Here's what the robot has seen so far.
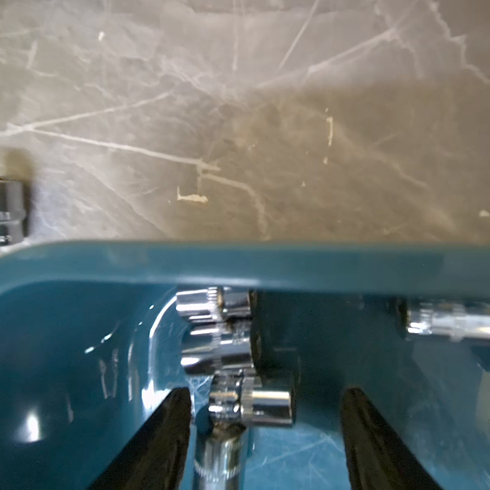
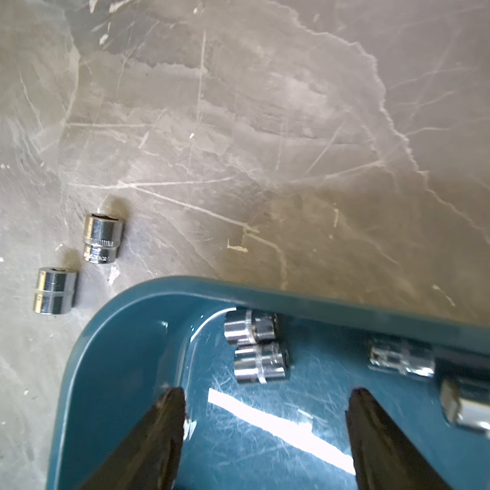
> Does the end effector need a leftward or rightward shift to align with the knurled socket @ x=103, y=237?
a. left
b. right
a. left
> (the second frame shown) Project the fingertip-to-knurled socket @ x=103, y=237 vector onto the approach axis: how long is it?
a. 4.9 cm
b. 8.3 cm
b. 8.3 cm
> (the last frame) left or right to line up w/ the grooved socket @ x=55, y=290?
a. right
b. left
b. left
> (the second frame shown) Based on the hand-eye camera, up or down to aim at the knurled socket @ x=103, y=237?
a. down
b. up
b. up
